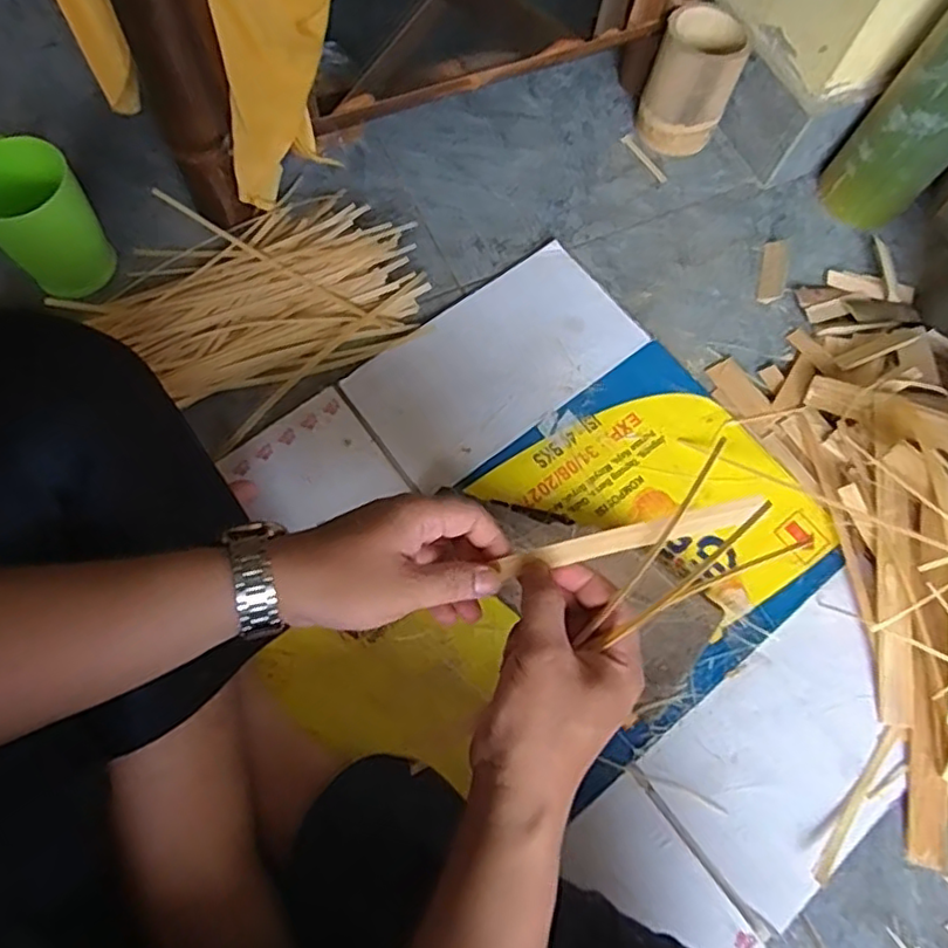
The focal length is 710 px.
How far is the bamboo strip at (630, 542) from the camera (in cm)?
40.9
